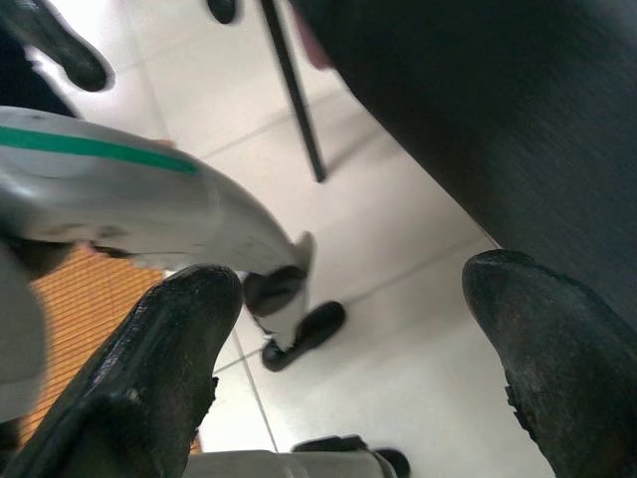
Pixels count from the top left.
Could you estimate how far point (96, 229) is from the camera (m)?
about 0.265 meters

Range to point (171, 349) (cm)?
about 6.9 centimeters

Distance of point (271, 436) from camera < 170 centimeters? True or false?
true

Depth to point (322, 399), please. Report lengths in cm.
about 70.9 centimeters

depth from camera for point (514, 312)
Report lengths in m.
about 0.083 meters

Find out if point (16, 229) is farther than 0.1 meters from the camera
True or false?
true

